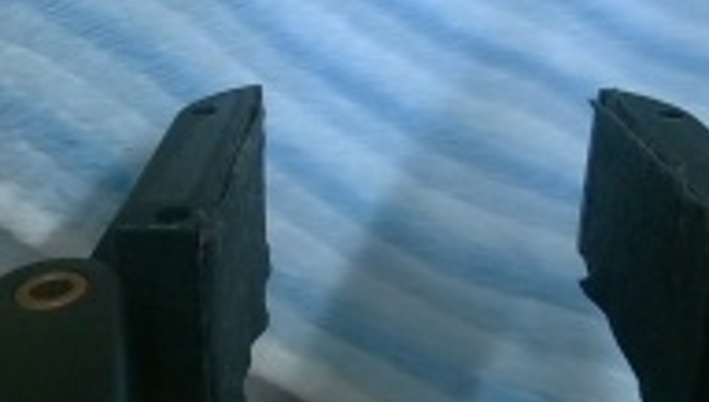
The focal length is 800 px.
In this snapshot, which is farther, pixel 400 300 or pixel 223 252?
pixel 400 300

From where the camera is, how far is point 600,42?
170mm

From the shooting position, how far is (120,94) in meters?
0.12

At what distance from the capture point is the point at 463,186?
0.481 feet

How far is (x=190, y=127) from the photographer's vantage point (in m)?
0.09

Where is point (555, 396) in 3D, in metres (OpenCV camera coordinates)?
(0.031, 0.030, 0.127)

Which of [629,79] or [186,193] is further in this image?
[629,79]

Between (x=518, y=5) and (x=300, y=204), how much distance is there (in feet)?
0.24

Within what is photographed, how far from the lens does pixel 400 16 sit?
6.15 inches

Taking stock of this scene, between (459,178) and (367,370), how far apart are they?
3.9cm

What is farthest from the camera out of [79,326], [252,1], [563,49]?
[563,49]

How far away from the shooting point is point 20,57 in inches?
4.96

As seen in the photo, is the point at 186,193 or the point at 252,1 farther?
the point at 252,1

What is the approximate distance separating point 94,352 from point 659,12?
0.15 m

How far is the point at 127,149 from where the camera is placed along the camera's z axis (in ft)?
0.36

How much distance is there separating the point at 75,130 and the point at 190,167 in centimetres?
3.5

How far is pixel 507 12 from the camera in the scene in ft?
0.54

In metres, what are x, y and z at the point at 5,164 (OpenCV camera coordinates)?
(-0.046, -0.005, 0.106)

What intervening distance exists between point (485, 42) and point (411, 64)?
0.02 metres

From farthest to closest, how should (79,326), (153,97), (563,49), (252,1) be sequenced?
(563,49)
(252,1)
(153,97)
(79,326)

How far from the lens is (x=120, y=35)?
132mm

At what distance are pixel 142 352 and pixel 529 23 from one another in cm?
11.8

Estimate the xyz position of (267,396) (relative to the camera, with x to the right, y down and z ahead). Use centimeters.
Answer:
(-1.4, 3.1, 13.1)
